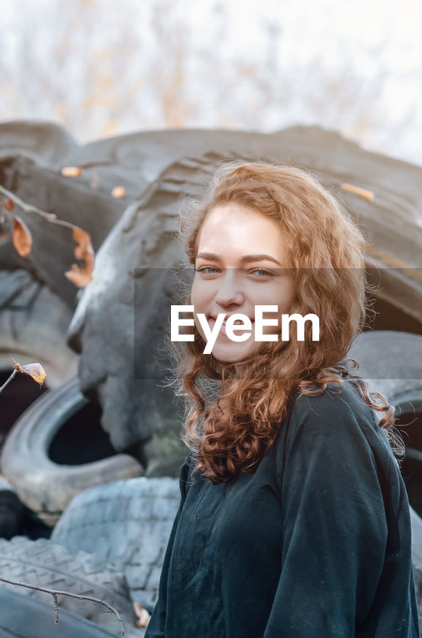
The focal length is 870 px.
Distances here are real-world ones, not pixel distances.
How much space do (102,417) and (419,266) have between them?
5.02ft

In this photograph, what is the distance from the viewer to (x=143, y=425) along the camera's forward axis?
3.45 m

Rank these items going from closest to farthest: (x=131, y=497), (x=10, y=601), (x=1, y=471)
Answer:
(x=10, y=601) → (x=131, y=497) → (x=1, y=471)

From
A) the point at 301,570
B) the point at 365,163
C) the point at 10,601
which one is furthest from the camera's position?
the point at 365,163

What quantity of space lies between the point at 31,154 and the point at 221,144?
127 centimetres

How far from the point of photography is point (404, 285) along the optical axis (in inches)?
148

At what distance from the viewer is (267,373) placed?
1.34m

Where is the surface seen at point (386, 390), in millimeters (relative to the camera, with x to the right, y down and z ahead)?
(665, 270, 3264)

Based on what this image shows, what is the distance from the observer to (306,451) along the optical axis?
4.02 feet

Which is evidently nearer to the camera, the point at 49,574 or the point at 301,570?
the point at 301,570

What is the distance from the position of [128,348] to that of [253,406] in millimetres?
2223

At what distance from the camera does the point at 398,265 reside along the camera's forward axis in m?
3.75

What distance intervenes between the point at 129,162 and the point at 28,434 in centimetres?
193

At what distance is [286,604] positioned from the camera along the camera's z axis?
3.82 feet

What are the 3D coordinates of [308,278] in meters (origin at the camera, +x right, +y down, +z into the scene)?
(0.15, -0.06, 1.37)

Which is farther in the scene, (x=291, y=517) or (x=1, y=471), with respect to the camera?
(x=1, y=471)

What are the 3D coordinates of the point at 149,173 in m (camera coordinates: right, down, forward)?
(-0.38, -0.90, 5.34)

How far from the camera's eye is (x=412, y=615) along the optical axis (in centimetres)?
132

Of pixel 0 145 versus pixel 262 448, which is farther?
pixel 0 145

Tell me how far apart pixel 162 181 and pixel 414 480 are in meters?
1.64

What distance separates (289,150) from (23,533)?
2857 mm

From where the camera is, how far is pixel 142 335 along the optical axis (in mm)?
3416

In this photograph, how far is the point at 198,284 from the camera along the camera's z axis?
4.85 ft
